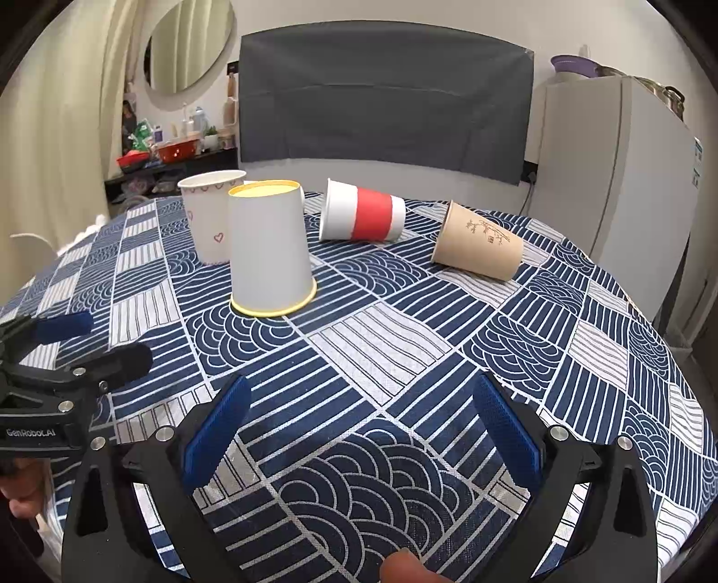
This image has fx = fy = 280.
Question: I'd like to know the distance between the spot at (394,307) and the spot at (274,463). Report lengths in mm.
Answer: 147

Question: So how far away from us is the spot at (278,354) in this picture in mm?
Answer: 172

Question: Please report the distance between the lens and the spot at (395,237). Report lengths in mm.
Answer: 313

